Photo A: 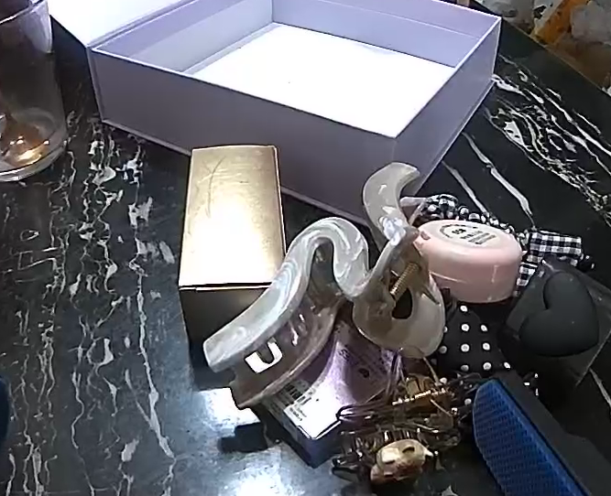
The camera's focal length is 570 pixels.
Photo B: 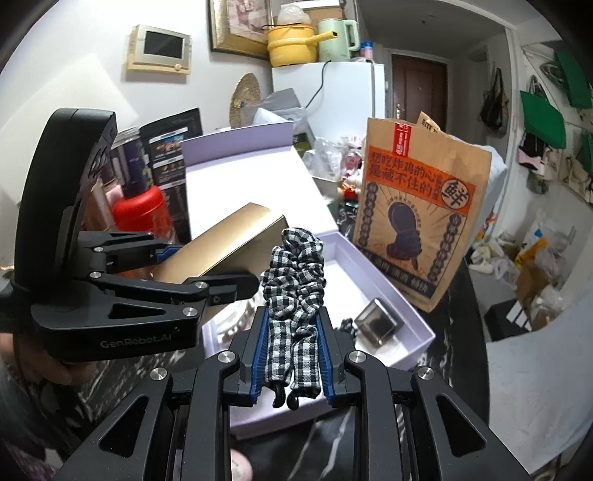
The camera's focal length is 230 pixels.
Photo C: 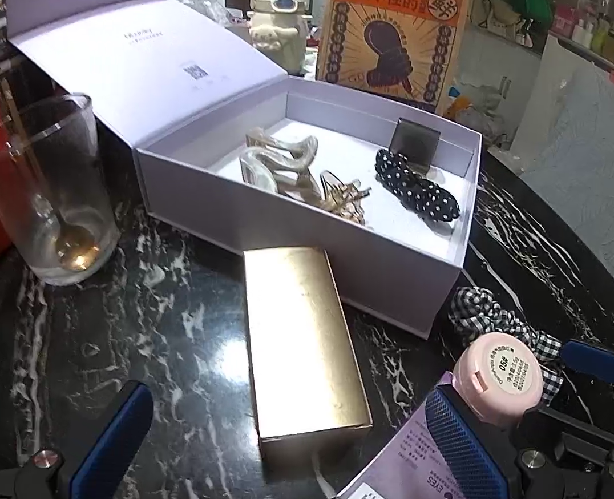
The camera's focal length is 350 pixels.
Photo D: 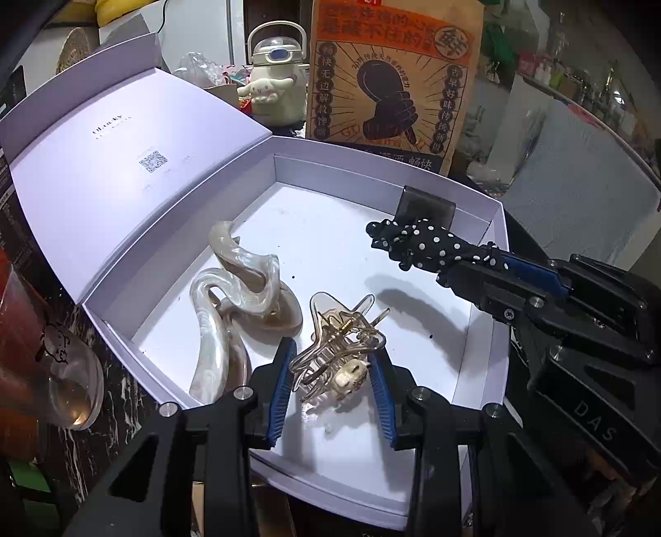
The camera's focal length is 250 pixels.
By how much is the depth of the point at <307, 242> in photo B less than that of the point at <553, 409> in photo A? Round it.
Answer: 4 inches
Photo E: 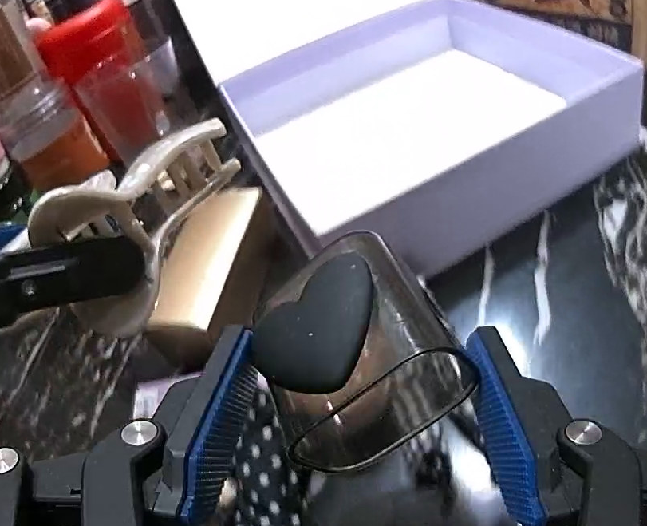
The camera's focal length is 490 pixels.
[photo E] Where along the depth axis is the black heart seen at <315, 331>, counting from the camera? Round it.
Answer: 4 inches
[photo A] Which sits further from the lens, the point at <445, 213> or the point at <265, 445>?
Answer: the point at <445, 213>
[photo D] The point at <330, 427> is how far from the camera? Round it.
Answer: 5 inches
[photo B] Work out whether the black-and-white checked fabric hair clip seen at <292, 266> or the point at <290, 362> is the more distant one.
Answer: the black-and-white checked fabric hair clip seen at <292, 266>
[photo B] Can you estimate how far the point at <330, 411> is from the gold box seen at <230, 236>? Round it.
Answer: 8 inches
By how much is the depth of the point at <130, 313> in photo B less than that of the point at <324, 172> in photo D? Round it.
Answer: 6 inches
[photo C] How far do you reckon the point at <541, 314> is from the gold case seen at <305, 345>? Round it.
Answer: 8 inches
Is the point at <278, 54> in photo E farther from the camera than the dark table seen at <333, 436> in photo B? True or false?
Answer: true
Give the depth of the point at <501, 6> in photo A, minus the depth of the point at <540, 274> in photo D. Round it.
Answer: 80 inches
